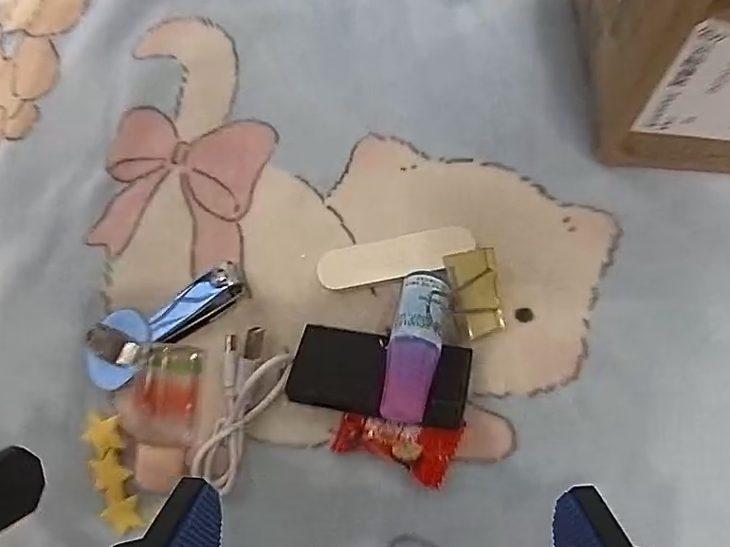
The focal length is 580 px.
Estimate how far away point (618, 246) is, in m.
0.226
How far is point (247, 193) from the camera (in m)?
0.249
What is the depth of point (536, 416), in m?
0.223
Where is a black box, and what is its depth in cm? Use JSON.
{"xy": [343, 374], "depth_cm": 22.7}
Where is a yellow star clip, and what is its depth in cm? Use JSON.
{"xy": [115, 469], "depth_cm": 23.7}
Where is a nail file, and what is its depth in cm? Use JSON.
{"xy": [397, 256], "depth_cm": 23.2}
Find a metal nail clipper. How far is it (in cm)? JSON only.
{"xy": [169, 323], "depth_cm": 24.0}
